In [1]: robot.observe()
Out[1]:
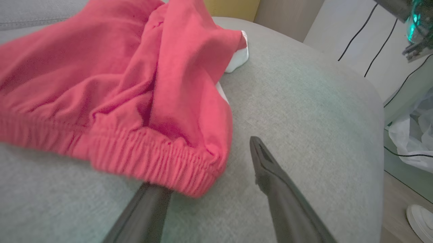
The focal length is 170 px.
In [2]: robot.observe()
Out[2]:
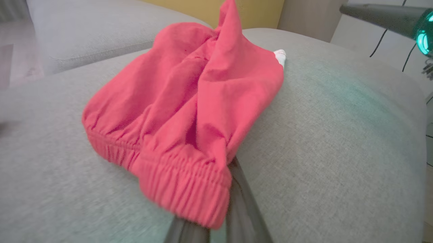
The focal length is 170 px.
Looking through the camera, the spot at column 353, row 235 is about 10.9 centimetres away.
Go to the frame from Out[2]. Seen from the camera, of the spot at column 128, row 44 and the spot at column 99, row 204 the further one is the spot at column 128, row 44.
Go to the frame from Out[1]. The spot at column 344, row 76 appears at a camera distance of 31.6 centimetres.
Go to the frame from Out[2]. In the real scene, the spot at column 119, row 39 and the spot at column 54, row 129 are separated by 39.8 centimetres, point to point.
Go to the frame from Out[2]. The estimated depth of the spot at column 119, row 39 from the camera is 44.0 centimetres.
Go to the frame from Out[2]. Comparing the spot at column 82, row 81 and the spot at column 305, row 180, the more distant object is the spot at column 82, row 81.
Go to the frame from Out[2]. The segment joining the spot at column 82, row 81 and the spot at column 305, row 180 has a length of 28.3 centimetres.
